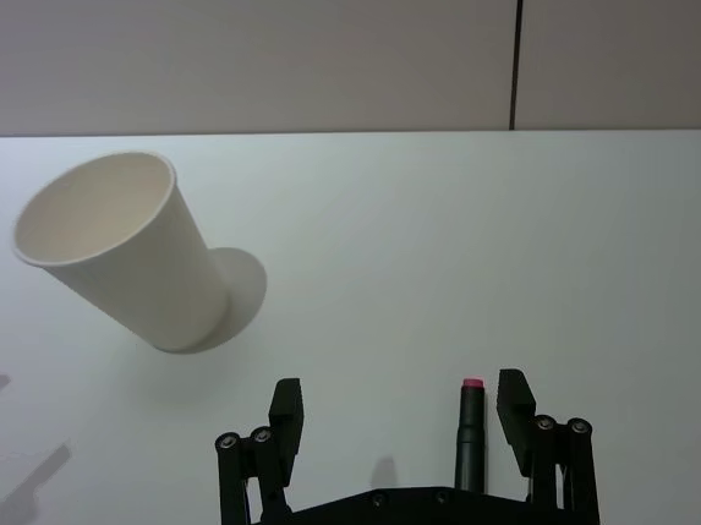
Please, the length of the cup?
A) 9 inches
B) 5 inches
B)
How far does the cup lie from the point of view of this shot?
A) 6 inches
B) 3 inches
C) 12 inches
C)
